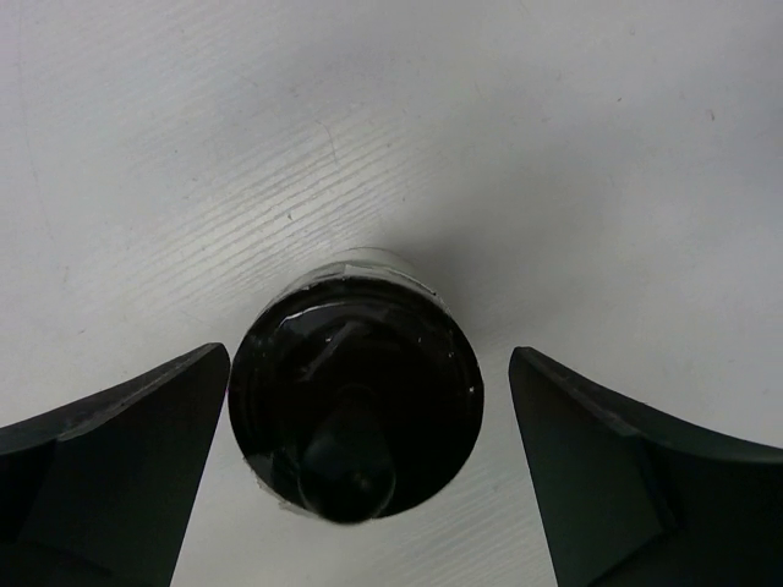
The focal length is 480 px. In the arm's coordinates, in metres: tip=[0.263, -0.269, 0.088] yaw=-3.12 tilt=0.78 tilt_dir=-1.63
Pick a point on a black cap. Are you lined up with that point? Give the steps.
Black cap: pixel (355, 416)
Going straight down, the gripper lands at: (367, 355)
Offset right in the picture ≈ -0.004 m
Offset up in the picture ≈ 0.001 m
Picture right, in the arm's axes = (cos(yaw), sin(yaw)) = (cos(-3.12), sin(-3.12)) = (-1.000, -0.022)
Picture up, in the arm's axes = (-sin(yaw), cos(yaw)) = (0.022, -1.000)
Move = offset right × picture right + offset up × picture up = -0.004 × (-1.000, -0.022) + 0.001 × (0.022, -1.000) = (0.004, -0.001) m
Goal = tip + move = (0.263, -0.269) + (0.004, -0.001) = (0.267, -0.270) m
Length of the move = √(0.004² + (-0.001)²) = 0.004 m
Lined up (within 0.02 m)? 0.004 < 0.02, so yes
